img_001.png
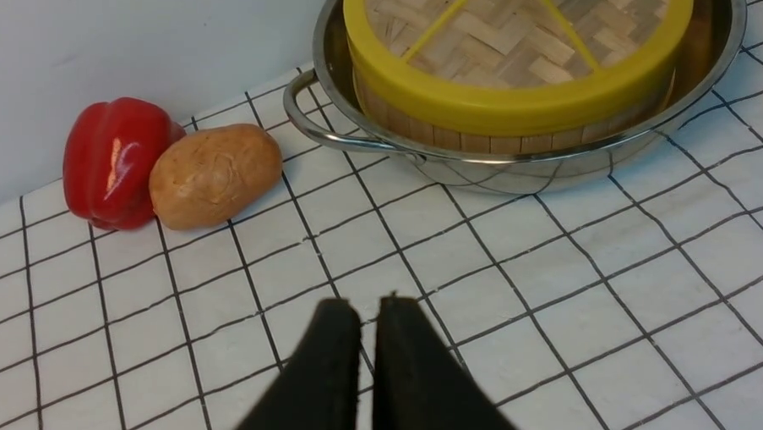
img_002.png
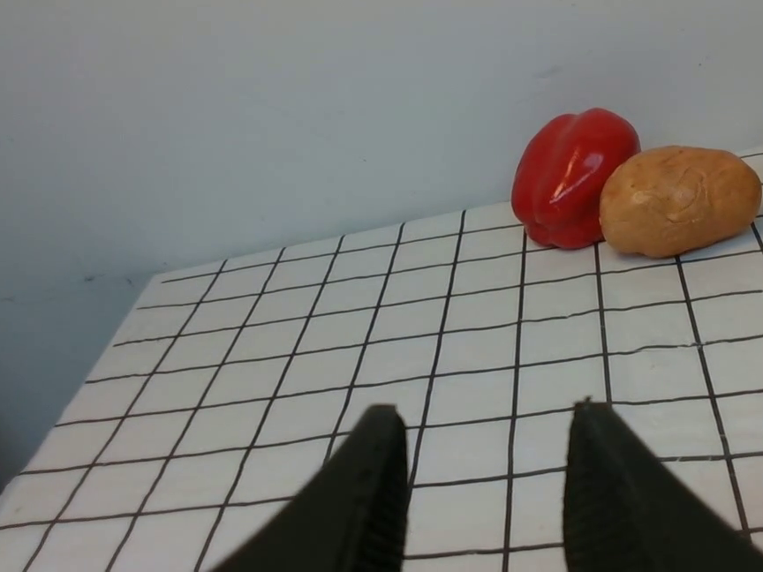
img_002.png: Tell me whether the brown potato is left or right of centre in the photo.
Right

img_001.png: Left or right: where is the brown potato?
Left

